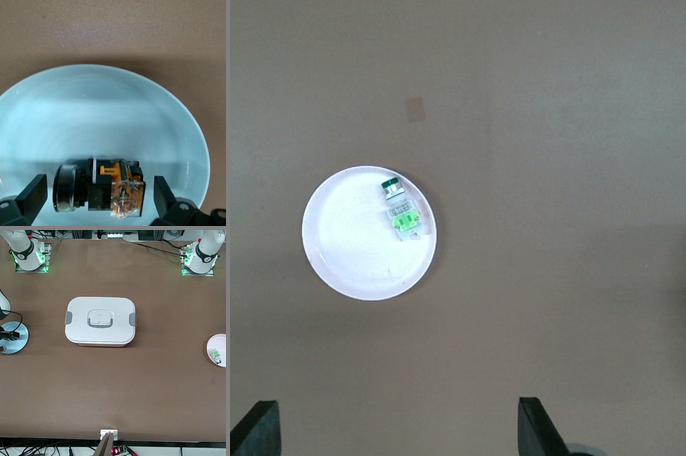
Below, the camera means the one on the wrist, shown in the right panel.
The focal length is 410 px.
[request] Does the TCP fall short of the component located at (399, 212) after 27 cm along its heading?
[reply] yes
[request] Which side would I find the component located at (399, 212) on relative to my fingers, left or right?
[reply] left
[request] In the wrist camera, up or down from the end effector centerline, how far is the component located at (399, 212)?
[reply] up by 8.5 cm
